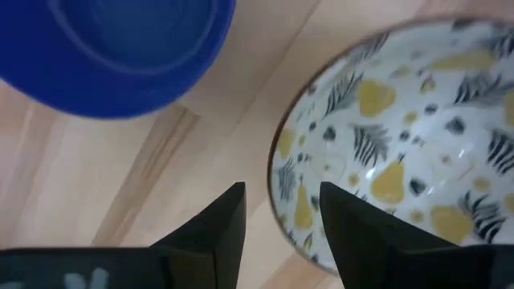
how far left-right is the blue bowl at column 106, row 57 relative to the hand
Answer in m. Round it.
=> It's 0.09 m to the left.
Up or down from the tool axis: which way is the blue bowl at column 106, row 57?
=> Shift up.
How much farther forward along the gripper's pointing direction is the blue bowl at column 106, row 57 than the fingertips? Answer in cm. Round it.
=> 5 cm.
